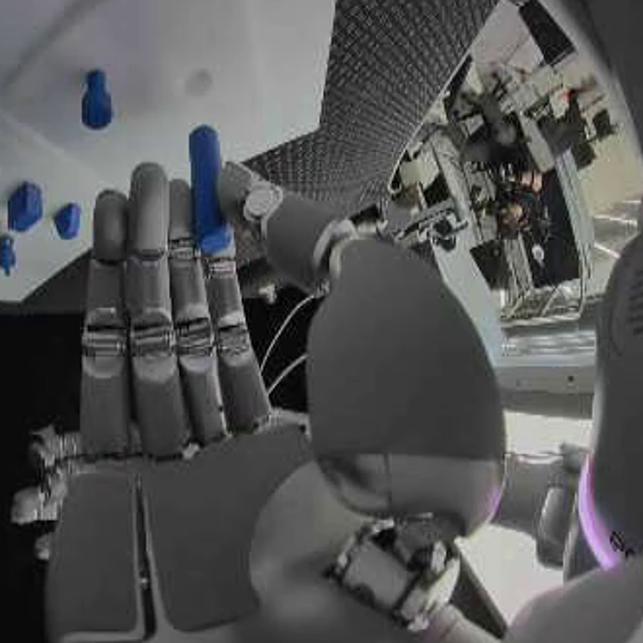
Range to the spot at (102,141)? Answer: 9.4 cm
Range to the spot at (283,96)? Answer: 14.7 cm
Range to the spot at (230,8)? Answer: 7.3 cm
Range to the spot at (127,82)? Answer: 7.5 cm
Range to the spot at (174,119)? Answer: 11.4 cm
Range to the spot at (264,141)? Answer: 18.5 cm
